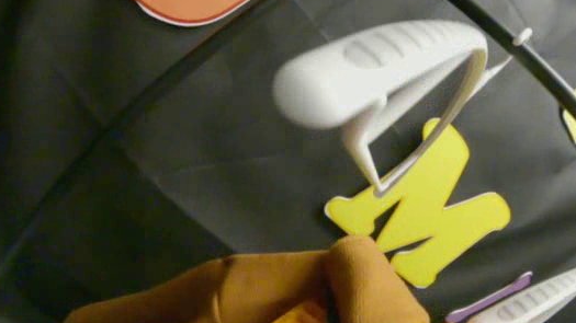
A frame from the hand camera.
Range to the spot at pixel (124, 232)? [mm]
about 523 millimetres
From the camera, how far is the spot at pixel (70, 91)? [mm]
about 443 millimetres
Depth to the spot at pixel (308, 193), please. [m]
about 0.541 metres
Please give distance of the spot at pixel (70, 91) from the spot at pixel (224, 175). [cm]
about 27.9 centimetres
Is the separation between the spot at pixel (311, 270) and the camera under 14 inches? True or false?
true
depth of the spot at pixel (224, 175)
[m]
about 0.511 metres
